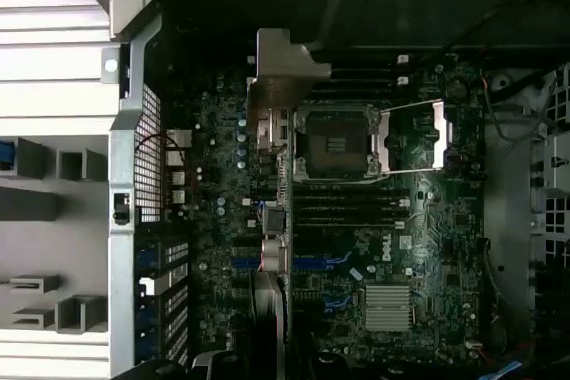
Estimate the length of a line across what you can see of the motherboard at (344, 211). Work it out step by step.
Physical span ≈ 29.7 cm
Opposite edges: (170, 210), (482, 213)
Apparent span = √((482 - 170)² + (213 - 210)²) = 312 px
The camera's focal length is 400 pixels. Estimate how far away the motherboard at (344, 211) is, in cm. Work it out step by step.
Distance = focal length × physical span / apparent span = 400 × 29.7 / 312 = 38.1 cm
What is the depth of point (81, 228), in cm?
41.1
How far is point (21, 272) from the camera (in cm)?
41.5
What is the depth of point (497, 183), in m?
0.39
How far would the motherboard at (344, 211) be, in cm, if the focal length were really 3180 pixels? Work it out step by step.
Distance = focal length × physical span / apparent span = 3180 × 29.7 / 312 = 302.7 cm
